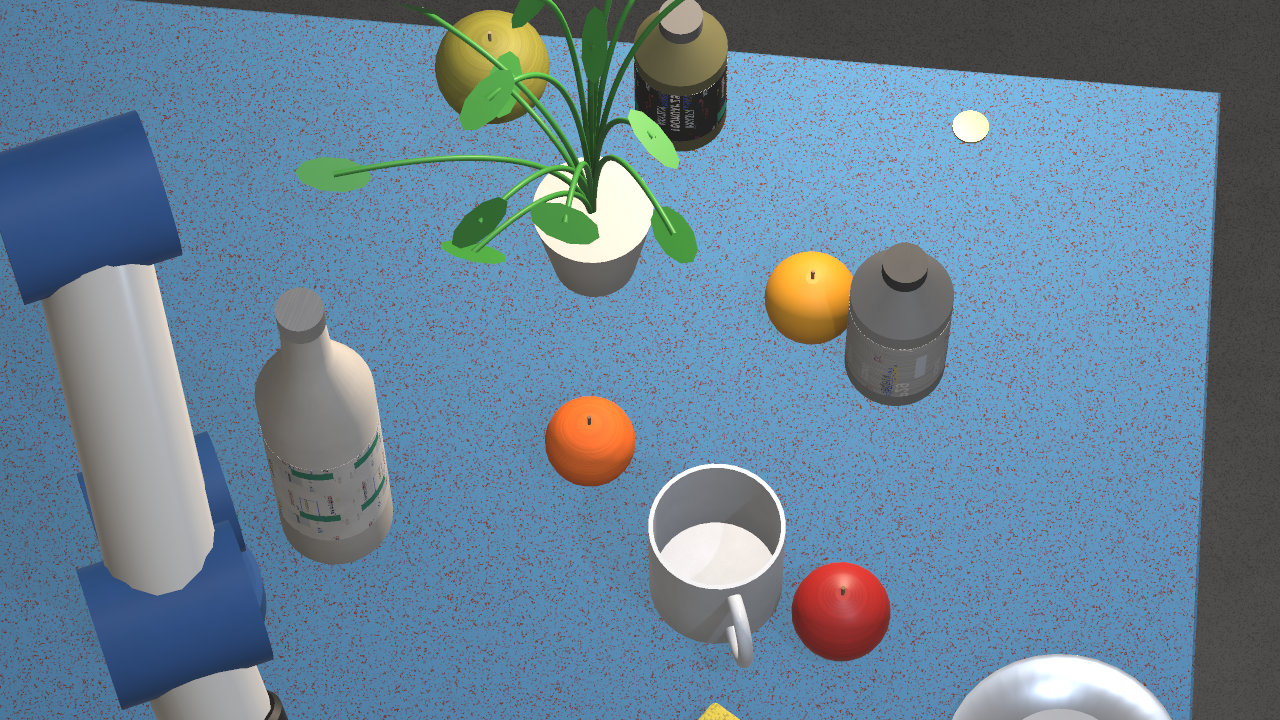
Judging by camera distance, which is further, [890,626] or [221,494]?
[890,626]

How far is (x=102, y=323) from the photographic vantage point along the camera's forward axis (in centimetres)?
208.7

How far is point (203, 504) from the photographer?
2.15m

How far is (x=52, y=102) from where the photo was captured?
285.5cm

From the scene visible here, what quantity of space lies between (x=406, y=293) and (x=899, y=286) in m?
0.37

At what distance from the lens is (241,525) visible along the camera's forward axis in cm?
270.8

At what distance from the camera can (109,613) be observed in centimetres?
213.4

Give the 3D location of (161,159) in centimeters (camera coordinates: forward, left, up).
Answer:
(283.4, 33.7, 14.1)

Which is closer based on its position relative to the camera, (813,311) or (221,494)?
(221,494)

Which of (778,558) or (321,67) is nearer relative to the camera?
(778,558)

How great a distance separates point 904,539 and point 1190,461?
0.20m

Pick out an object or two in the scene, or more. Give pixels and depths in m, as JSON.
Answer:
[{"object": "bottle", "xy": [683, 75], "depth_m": 2.748}]

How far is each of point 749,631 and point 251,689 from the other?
49.6 cm

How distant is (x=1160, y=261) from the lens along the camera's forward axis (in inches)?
109.89

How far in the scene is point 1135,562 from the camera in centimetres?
269.1

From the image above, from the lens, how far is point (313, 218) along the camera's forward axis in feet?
9.22

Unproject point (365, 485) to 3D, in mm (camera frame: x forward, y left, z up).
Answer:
(2608, 178, -81)

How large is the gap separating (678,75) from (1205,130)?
384 millimetres
